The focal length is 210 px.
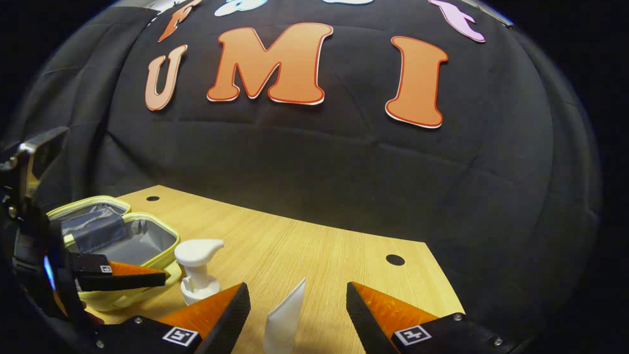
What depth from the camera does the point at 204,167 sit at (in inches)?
24.15

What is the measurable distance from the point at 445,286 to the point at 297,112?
61.0 centimetres

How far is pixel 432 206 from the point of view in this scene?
518mm

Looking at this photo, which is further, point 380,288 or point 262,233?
point 262,233

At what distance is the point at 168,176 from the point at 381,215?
78.2 cm

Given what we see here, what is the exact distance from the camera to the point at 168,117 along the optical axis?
57.0 cm

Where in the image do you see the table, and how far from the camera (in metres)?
(333,268), 0.398 metres

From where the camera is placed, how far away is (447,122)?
439 millimetres

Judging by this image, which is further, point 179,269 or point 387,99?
point 387,99

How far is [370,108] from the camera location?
472mm

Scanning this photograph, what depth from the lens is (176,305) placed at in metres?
0.207

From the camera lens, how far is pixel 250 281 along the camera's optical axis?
0.318 meters

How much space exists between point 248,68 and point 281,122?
21.2cm

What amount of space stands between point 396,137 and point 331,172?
7.87 inches

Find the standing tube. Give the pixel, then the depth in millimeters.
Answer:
[282,321], 154 millimeters

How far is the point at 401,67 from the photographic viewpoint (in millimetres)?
422

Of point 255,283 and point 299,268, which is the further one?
point 299,268

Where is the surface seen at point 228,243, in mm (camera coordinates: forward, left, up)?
(431, 202, -174)

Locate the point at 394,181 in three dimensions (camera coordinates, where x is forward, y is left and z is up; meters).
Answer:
(0.521, -0.215, -0.009)

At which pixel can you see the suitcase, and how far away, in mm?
(130, 241), 308 mm
